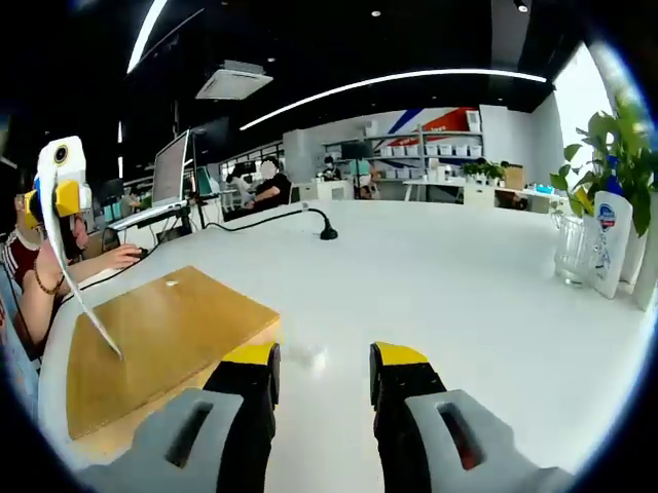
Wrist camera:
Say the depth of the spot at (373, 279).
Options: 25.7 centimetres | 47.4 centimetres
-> 25.7 centimetres
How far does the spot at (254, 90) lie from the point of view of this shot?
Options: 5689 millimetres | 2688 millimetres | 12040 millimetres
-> 2688 millimetres
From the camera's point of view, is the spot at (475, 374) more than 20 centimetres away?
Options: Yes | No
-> No
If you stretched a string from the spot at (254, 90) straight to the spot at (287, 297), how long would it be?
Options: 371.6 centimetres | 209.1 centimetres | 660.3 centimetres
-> 371.6 centimetres
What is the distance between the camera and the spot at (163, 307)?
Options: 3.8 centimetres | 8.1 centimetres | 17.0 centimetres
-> 17.0 centimetres
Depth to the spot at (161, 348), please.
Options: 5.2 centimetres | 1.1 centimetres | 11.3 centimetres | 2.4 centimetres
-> 11.3 centimetres
